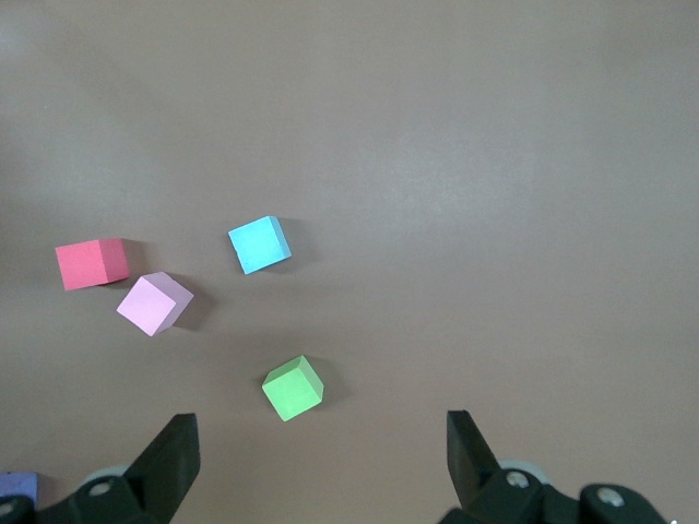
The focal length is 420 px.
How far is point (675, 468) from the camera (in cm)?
64.3
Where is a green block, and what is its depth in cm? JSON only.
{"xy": [292, 386], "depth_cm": 57.3}
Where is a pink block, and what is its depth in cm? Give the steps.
Position in the image: (156, 299)
Endpoints: (138, 325), (172, 279)
Size in pixels = √((172 − 138)² + (325 − 279)²) = 57 px
Physical size ≈ 7.9 cm
Depth = focal length × physical size ÷ size in pixels = 420 × 7.9 ÷ 57 = 58.2 cm
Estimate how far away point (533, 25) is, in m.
0.59
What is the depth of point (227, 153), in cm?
60.5
